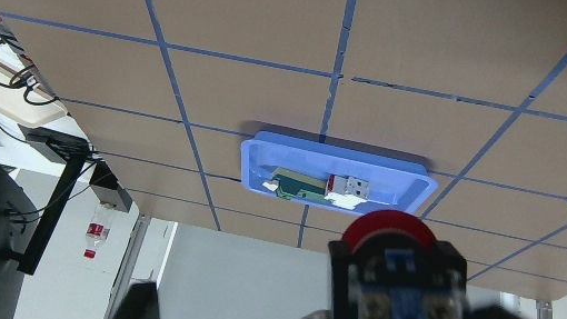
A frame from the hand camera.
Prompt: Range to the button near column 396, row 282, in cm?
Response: 15 centimetres.

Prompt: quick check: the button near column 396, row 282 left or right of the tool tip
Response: Right.

